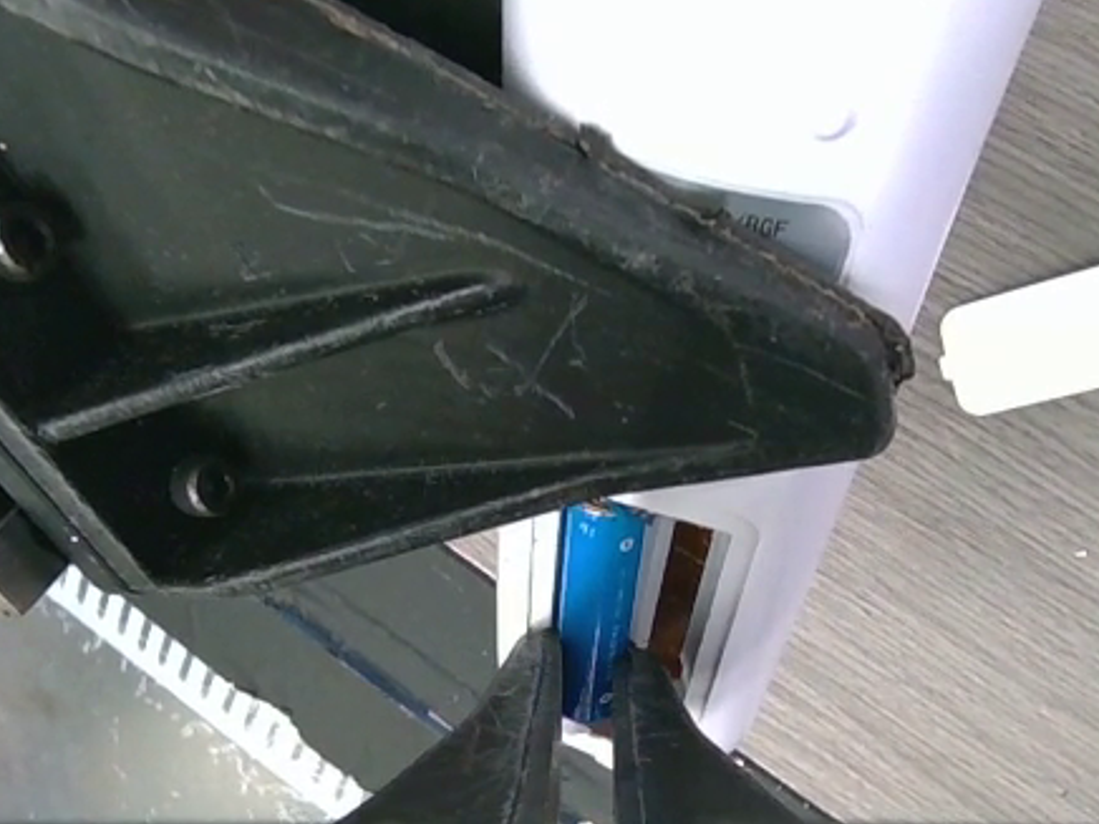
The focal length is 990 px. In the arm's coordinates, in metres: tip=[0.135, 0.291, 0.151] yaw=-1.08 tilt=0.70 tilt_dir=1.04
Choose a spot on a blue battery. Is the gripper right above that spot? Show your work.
Blue battery: at (598, 548)
Going straight down, the gripper lands at: (587, 664)
Gap right in the image ≈ 0.008 m
Gap up in the image ≈ 0.023 m
Image right, in the arm's axes = (cos(yaw), sin(yaw)) = (cos(-1.08), sin(-1.08)) = (0.471, -0.882)
Image up, in the arm's axes = (-sin(yaw), cos(yaw)) = (0.882, 0.471)
Move = gap right · image right + gap up · image up = 0.008 · (0.471, -0.882) + 0.023 · (0.882, 0.471) = (0.024, 0.004) m
Target = tip + move = (0.135, 0.291) + (0.024, 0.004) = (0.159, 0.295) m
Length of the move = √(0.024² + 0.004²) = 0.024 m
Lined up (within 0.02 m)? 0.024 ≥ 0.02, so no
